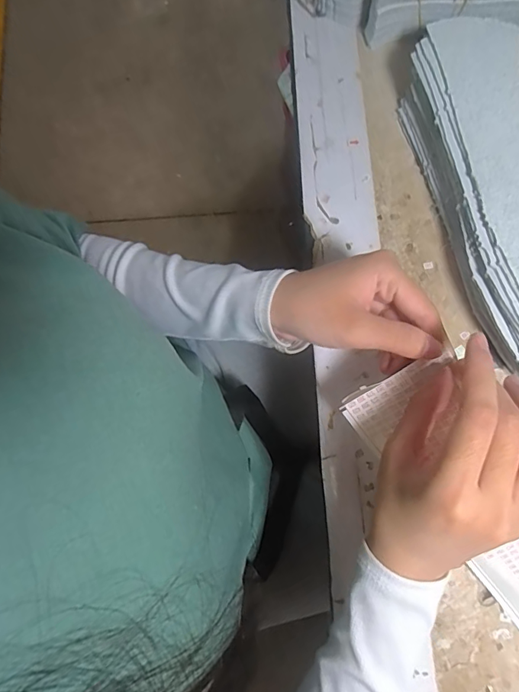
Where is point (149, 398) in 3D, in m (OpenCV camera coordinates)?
(-0.051, 0.025, 0.219)

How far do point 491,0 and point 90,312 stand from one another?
14.94 inches

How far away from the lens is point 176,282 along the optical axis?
318mm

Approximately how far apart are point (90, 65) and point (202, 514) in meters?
1.565

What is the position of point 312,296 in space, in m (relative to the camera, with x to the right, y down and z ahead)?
(0.031, -0.029, 0.256)

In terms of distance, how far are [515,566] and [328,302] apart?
0.724ft

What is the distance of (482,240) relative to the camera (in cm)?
29.1

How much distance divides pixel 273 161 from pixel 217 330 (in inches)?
43.93

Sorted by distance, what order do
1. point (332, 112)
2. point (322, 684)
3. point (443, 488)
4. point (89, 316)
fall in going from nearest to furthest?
point (443, 488), point (89, 316), point (322, 684), point (332, 112)

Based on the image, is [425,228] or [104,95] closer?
[425,228]

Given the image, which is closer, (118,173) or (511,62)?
(511,62)

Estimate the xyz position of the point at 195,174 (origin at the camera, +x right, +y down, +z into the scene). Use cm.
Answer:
(-18.4, -50.8, 133.0)

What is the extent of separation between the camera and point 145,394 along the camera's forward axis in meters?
0.219

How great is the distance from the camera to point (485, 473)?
197 mm

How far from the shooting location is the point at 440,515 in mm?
197

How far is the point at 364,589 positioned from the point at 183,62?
5.095 ft

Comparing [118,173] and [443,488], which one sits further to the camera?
[118,173]

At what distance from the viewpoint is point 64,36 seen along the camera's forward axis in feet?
4.627

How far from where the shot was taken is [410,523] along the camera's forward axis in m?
0.214

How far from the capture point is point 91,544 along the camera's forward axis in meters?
0.185

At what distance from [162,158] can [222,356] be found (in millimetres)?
1006

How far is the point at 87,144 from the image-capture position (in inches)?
53.07

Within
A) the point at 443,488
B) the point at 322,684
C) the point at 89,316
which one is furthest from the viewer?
the point at 322,684
